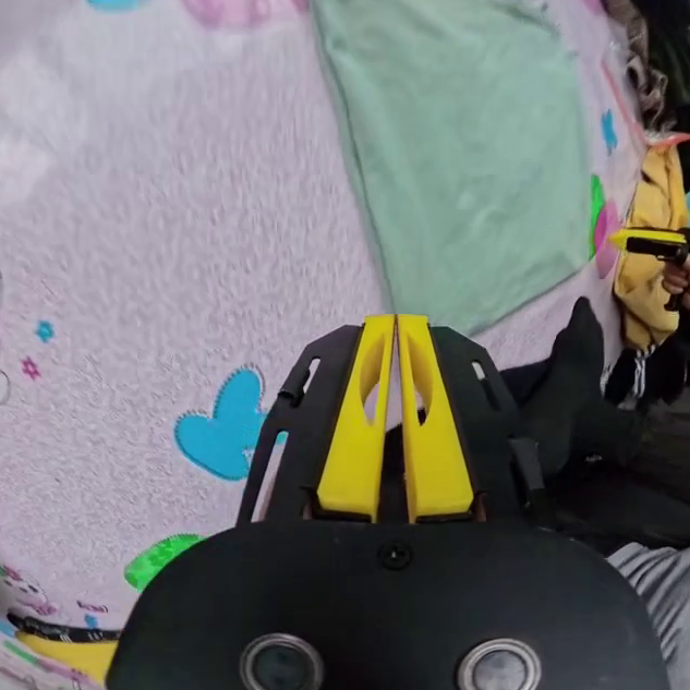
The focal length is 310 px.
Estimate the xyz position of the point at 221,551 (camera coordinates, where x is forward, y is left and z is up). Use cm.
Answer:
(5.1, 2.5, -4.1)

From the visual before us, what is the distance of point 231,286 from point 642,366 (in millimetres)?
974

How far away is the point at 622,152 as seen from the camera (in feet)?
1.256

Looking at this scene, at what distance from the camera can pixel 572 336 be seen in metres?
0.386

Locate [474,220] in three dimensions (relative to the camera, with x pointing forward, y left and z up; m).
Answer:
(0.277, -0.130, 0.126)

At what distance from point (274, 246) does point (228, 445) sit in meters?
0.170

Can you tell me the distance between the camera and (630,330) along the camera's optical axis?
50.0 centimetres

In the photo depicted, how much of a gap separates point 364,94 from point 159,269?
20.7 centimetres

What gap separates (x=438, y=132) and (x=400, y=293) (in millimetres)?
156

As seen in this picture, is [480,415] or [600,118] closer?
[480,415]

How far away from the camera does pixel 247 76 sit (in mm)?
167

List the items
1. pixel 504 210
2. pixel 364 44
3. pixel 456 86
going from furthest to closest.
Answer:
pixel 504 210 → pixel 456 86 → pixel 364 44

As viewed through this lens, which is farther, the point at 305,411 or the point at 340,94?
the point at 340,94

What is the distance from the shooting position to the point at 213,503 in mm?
262

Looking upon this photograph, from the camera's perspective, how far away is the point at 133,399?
0.211 meters

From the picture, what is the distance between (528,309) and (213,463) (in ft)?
1.317

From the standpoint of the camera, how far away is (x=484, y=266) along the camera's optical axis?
0.983 feet

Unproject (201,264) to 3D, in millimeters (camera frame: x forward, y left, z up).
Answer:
(205, 104, 56)

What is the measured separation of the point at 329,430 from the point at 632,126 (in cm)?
89.0

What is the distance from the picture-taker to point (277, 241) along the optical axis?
0.724 feet

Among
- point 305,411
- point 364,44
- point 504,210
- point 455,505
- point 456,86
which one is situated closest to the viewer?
point 455,505

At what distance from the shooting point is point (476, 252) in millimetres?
290

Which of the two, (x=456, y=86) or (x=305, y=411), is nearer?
(x=305, y=411)
